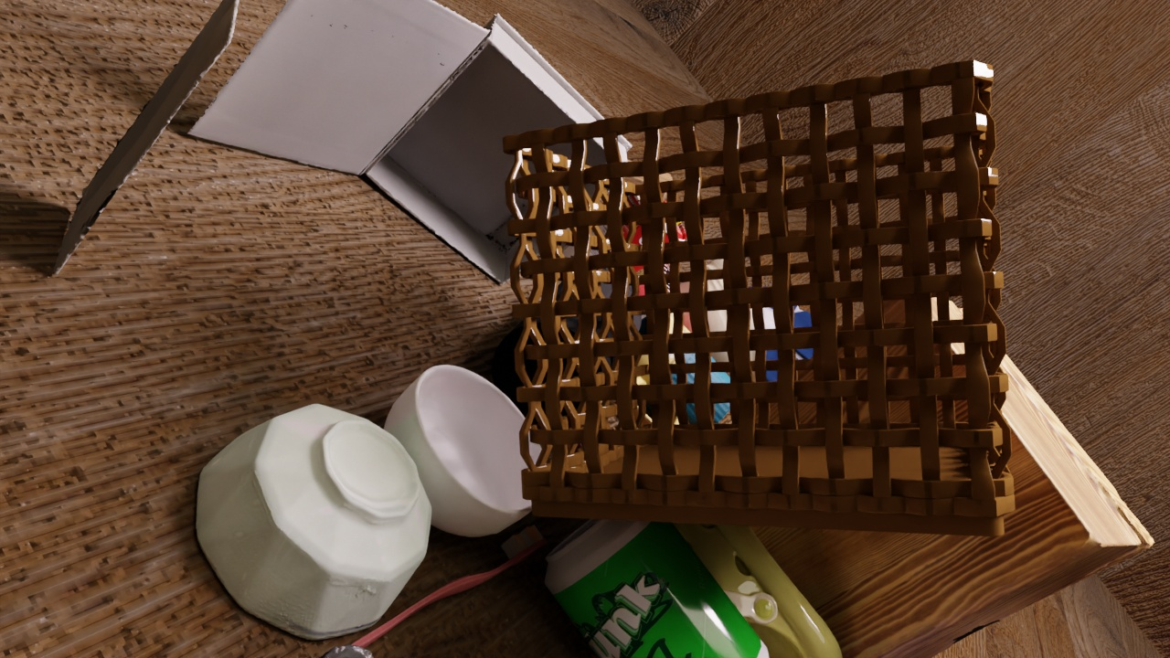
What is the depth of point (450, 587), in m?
0.461
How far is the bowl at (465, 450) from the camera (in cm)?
50.8
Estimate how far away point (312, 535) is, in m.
0.382
